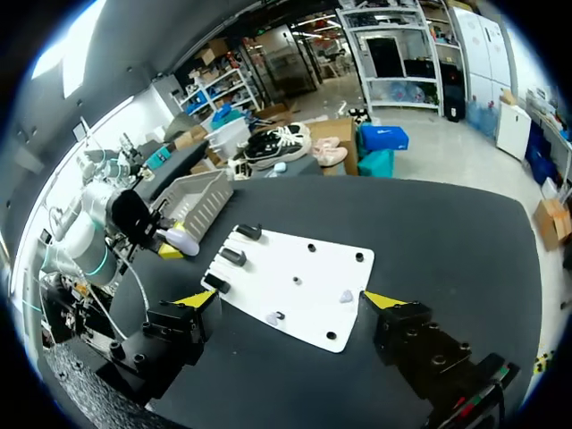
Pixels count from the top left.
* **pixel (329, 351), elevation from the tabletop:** 0 cm
